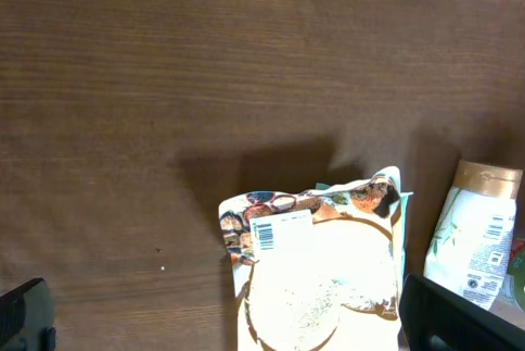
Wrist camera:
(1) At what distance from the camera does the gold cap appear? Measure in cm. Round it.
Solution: Roughly 31 centimetres
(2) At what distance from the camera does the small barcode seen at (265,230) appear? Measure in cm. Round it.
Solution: Roughly 28 centimetres
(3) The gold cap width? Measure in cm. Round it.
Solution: Roughly 3 centimetres
